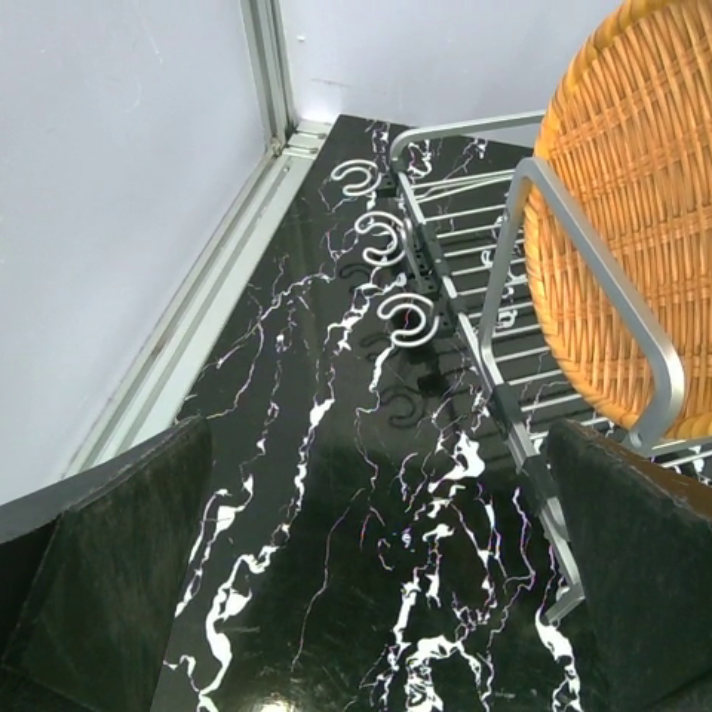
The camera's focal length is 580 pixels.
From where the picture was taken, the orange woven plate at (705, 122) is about 0.211 metres away.
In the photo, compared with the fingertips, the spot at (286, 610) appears lower.
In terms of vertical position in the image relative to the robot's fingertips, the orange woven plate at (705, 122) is further up.
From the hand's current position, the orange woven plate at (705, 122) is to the right.
